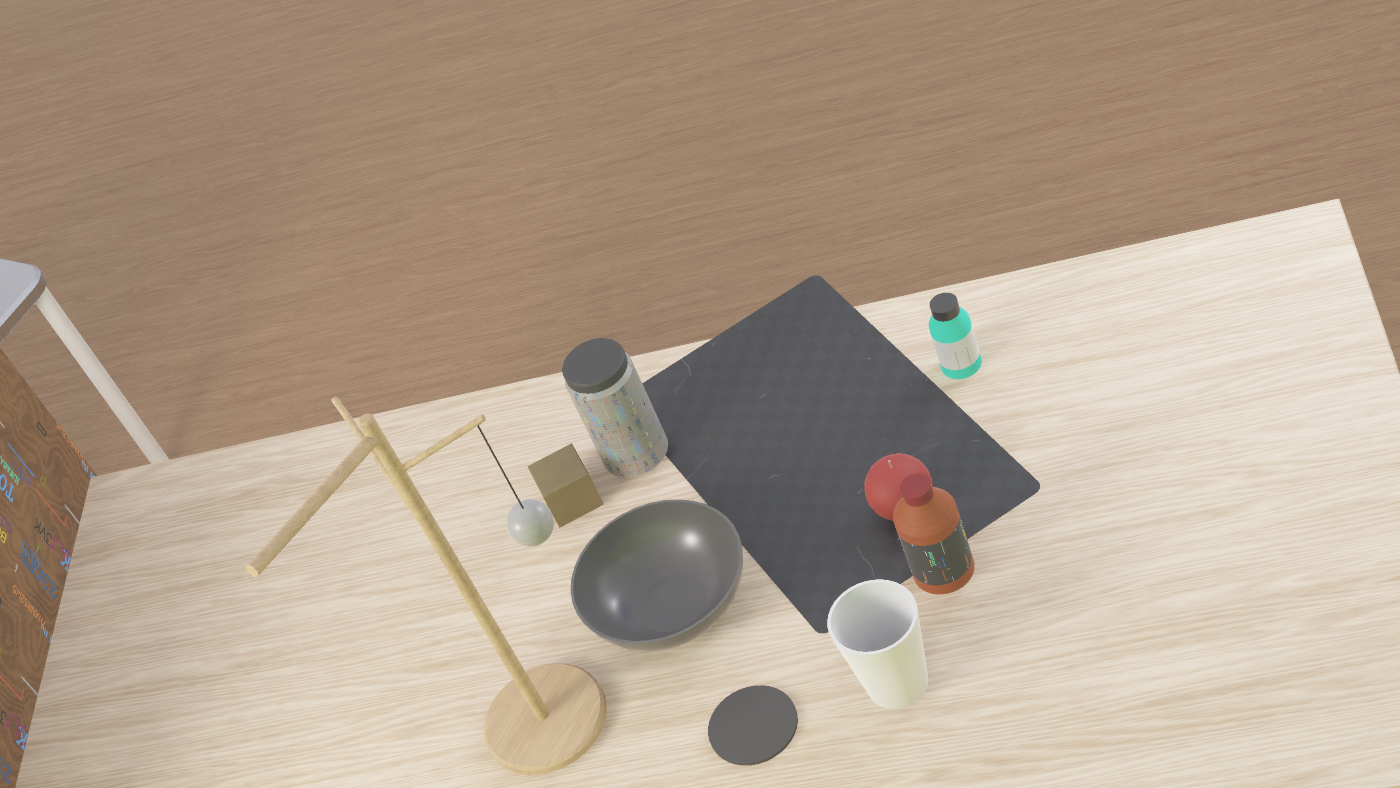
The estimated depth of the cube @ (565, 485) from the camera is 7.4 ft.
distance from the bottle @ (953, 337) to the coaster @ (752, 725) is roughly 1.5 ft
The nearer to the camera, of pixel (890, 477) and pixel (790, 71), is pixel (890, 477).
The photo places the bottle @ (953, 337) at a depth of 7.3 ft.
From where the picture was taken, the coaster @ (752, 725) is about 6.7 ft away.
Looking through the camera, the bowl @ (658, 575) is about 7.2 ft away.
